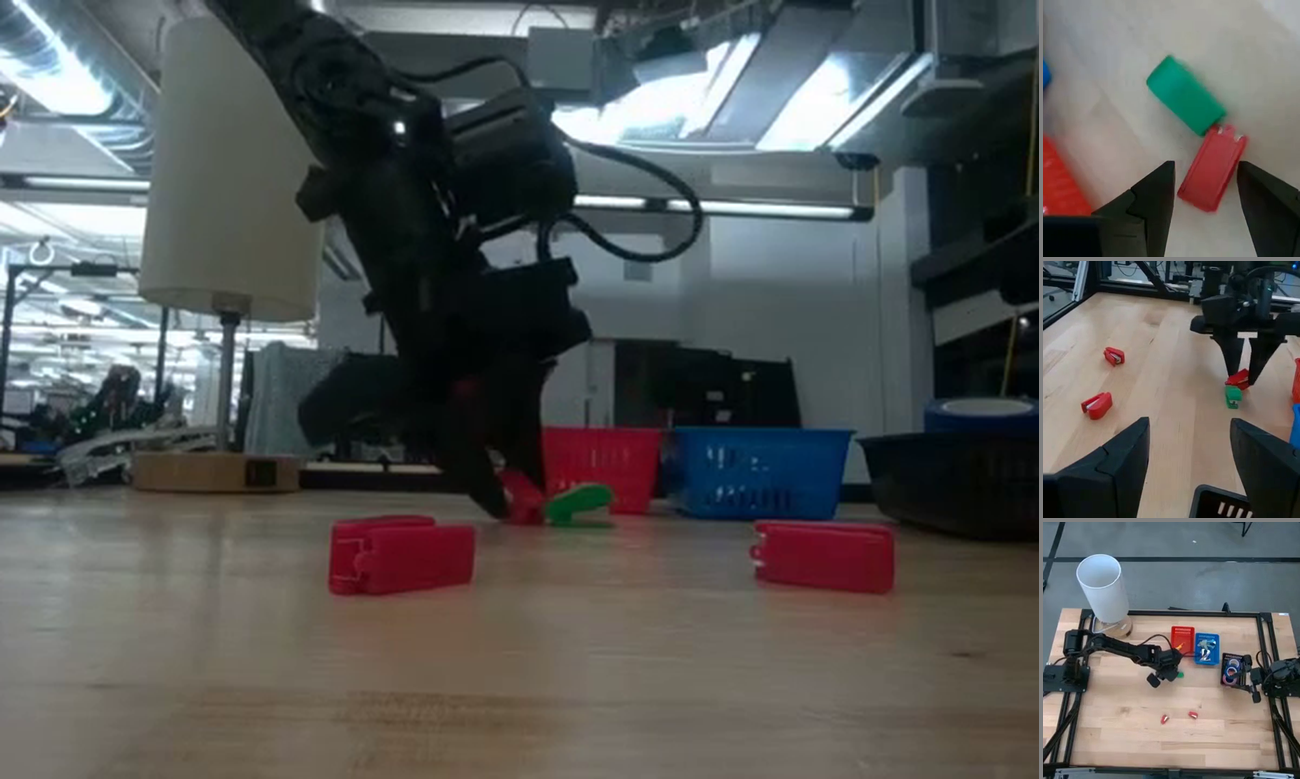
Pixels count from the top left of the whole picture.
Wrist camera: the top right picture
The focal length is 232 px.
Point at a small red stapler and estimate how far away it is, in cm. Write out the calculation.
Pixel: (1212, 168)
Endpoints: (1194, 205), (1233, 127)
Span in pixels = √((1233 − 1194)² + (205 − 127)²) = 87 px
True span ≈ 3.9 cm
Depth = focal length × true span ÷ span in pixels = 232 × 3.9 ÷ 87 = 10.4 cm
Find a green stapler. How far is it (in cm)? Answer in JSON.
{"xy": [1185, 96], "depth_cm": 10.3}
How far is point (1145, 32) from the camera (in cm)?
13.0
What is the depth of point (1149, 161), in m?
0.133
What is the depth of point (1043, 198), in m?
0.121
